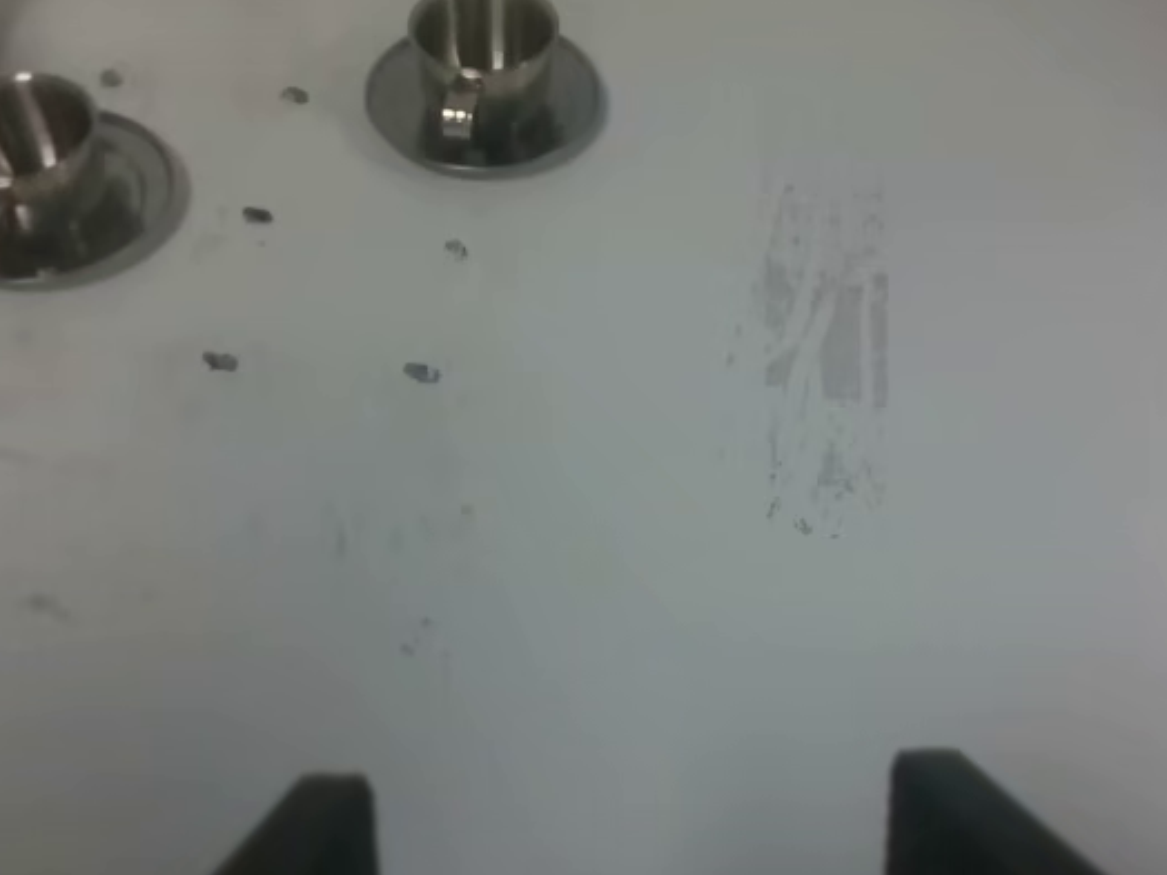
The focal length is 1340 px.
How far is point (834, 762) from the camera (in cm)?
40.1
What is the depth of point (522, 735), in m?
0.405
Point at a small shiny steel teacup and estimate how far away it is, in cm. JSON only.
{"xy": [486, 32], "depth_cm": 57.1}
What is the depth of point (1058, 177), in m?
0.560
